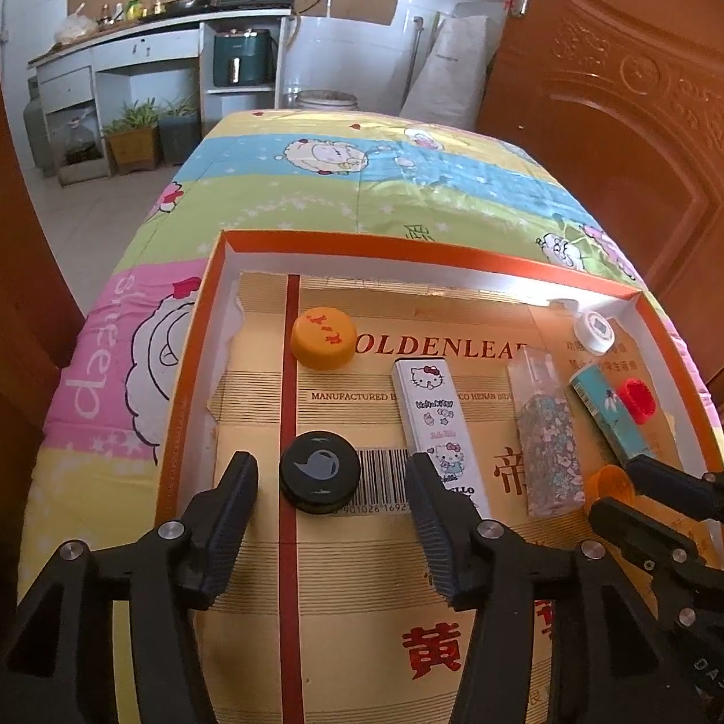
[request] Relative to the Hello Kitty box seen at 439,429, where is the black cap seen at 321,479 along the camera's left/right, up/down and forward/back axes? I need it in centimeters. Round it.
[reply] left 5 centimeters, down 1 centimeter, back 2 centimeters
[request] In the image, going from the yellow-orange cap seen at 324,337 to the black cap seen at 321,479, is the direction up or down?
[reply] down
[request] The yellow-orange cap seen at 324,337 is fixed in place; which horizontal direction should the shallow orange-rimmed box seen at 190,342 be shifted to reach it?
[reply] right
[request] In terms of width, is the yellow-orange cap seen at 324,337 smaller than 5 centimeters?
[reply] yes
